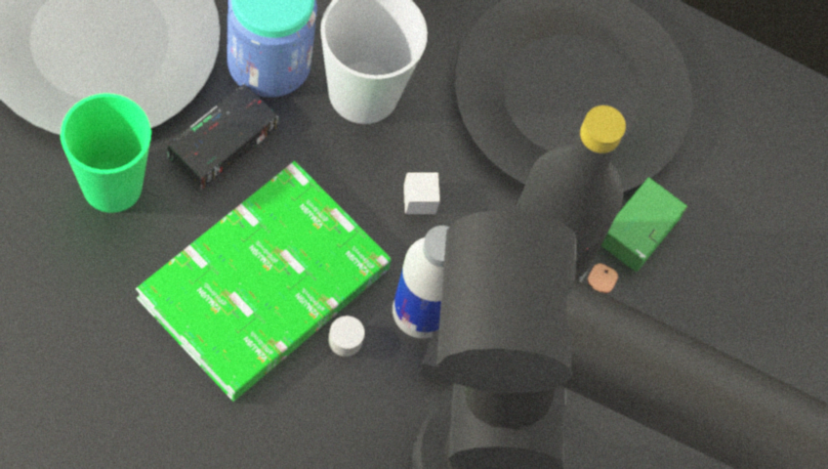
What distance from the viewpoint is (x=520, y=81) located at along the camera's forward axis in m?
1.630

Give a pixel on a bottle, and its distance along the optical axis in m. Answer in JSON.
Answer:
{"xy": [422, 285], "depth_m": 1.426}

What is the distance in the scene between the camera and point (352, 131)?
1.596 m

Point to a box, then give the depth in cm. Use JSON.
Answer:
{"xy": [642, 224], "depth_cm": 155.7}

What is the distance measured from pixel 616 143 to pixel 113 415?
0.488 metres

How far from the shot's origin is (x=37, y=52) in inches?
62.59

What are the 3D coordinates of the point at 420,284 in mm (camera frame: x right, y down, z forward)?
(5, 40, 1427)

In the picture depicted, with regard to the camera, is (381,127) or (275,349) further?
(381,127)

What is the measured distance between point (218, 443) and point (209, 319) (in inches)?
4.09

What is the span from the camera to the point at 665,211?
156.4 cm

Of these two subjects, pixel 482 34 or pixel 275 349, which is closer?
pixel 275 349

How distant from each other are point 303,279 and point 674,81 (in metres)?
0.399

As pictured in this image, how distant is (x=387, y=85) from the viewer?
1.513 m

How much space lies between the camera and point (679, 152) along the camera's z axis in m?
1.622

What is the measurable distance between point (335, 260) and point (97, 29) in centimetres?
31.3

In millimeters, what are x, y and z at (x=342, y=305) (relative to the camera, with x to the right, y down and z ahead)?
(-61, 61, 1519)

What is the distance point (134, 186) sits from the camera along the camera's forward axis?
1.501 meters

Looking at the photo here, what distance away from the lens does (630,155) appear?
1604mm

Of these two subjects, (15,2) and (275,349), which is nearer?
(275,349)
